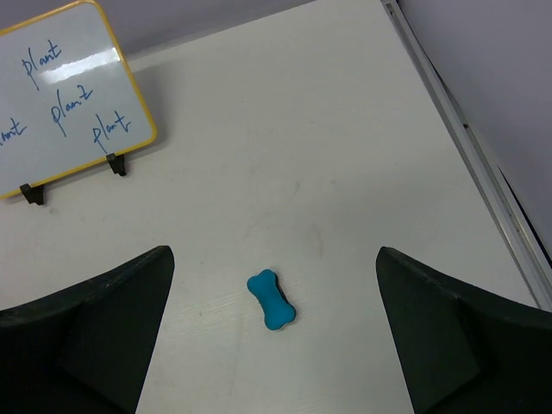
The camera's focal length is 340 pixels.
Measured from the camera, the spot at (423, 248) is 43.3 cm away.
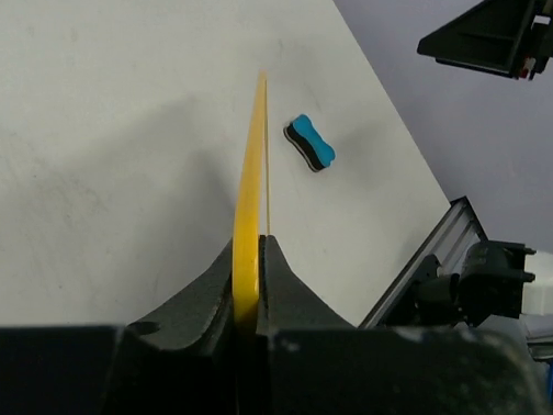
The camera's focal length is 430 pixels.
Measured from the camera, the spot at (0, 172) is 30.7 cm away.
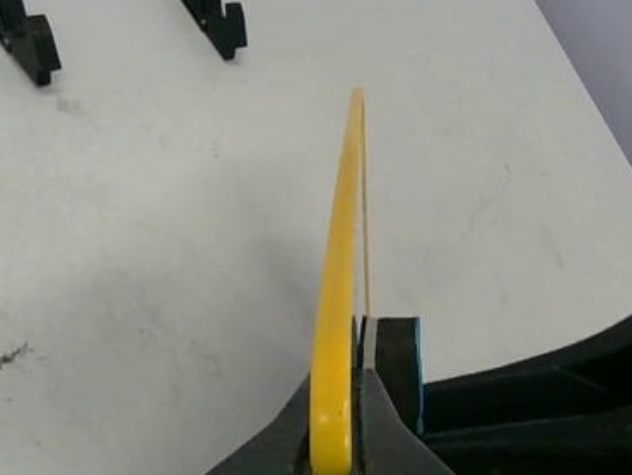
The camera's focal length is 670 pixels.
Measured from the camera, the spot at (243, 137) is 49.5 cm away.
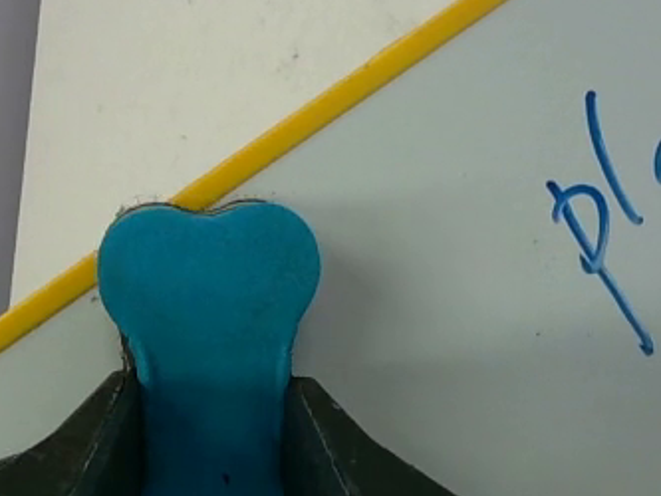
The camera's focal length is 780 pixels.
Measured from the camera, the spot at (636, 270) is 19.2 cm away.
